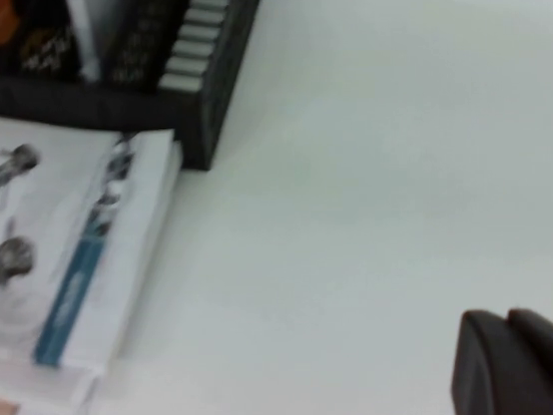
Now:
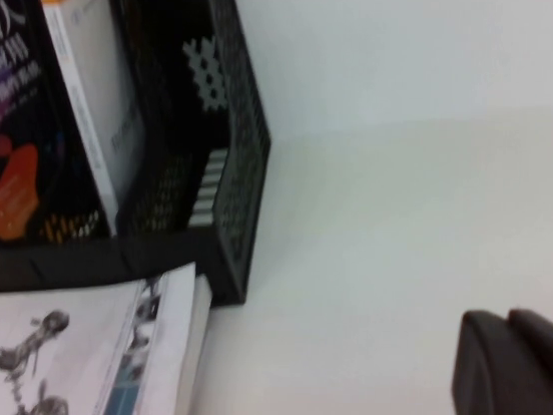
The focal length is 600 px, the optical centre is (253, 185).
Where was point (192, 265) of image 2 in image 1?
[171, 132]
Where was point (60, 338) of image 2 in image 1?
[30, 176]
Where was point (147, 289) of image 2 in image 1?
[121, 144]
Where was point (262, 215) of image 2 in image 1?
[245, 73]
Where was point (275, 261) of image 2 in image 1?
[250, 130]
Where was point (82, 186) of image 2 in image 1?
[59, 6]
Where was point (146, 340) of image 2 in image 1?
[116, 198]
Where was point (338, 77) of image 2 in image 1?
out of view
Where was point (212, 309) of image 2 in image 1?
[182, 169]
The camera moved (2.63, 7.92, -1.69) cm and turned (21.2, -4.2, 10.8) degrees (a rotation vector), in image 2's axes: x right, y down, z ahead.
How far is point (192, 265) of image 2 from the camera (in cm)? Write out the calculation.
Same point in image 1: (171, 132)
Lens distortion: small
Corrected for the turn = (171, 132) rotated by (-21.2, 4.2, -10.8) degrees = (226, 370)
Parallax in y = 370 - 265 = 105 px
Pixels from centre = 370 - 185 = 185 px
Depth = (focal length · move down - pixels from centre · move ahead) / parallax = (600 · 7.92 - 185 · (-1.69)) / 105 = (4752 - (-312.65)) / 105 = 5064.65 / 105 = 48.2 cm
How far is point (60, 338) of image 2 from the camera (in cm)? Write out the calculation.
Same point in image 1: (30, 176)
Lens distortion: small
Corrected for the turn = (30, 176) rotated by (-21.2, 4.2, -10.8) degrees = (88, 445)
Parallax in y = 445 - 338 = 107 px
Pixels from centre = 445 - 185 = 260 px
Depth = (focal length · move down - pixels from centre · move ahead) / parallax = (600 · 7.92 - 260 · (-1.69)) / 107 = (4752 - (-439.4)) / 107 = 5191.4 / 107 = 48.5 cm
